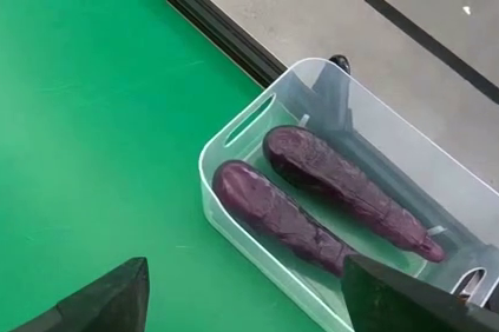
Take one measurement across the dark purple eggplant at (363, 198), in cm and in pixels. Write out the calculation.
True span ≈ 16.6 cm
Edge pixels: (266, 134), (444, 253)
Span in the image = sqrt((444 - 266)^2 + (253 - 134)^2) = 214 px
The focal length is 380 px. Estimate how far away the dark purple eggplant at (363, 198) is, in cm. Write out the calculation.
Depth = focal length * true span / span in the image = 380 * 16.6 / 214 = 29.5 cm
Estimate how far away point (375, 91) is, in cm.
138.0
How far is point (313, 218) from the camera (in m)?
0.29
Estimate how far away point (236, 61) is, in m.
0.37
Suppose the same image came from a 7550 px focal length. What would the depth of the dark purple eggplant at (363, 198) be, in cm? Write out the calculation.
Depth = focal length * true span / span in the image = 7550 * 16.6 / 214 = 585.7 cm
